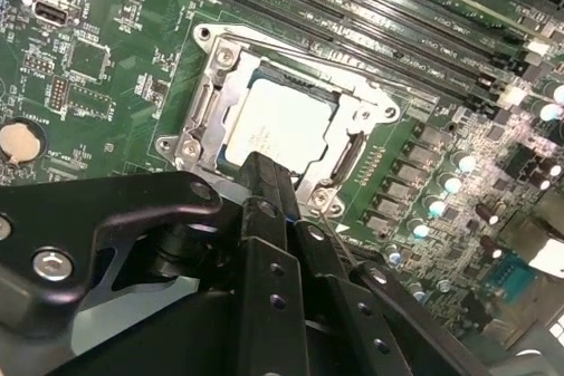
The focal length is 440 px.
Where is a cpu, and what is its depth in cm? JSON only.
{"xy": [279, 124], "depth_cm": 20.7}
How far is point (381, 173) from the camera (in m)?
0.227
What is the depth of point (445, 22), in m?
0.192
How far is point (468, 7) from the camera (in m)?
0.187
